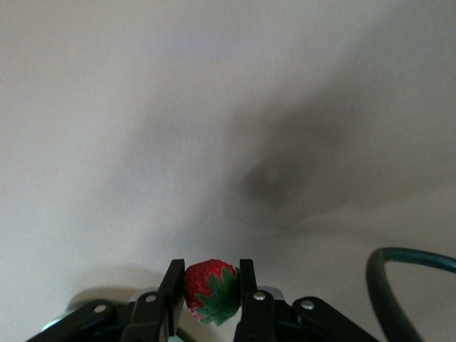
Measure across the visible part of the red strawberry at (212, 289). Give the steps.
Real size ≈ 3.0 cm
Opposite edges: (212, 259), (212, 320)
Apparent size = 320 - 259 = 61 px
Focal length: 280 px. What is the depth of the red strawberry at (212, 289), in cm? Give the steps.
Distance from the camera = focal length · real size / apparent size = 280 · 3.0 / 61 = 13.8 cm
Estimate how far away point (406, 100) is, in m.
0.14
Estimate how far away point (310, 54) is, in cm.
13.7
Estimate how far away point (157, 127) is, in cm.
17.3
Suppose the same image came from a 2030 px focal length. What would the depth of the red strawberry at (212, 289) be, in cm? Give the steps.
Distance from the camera = focal length · real size / apparent size = 2030 · 3.0 / 61 = 99.8 cm
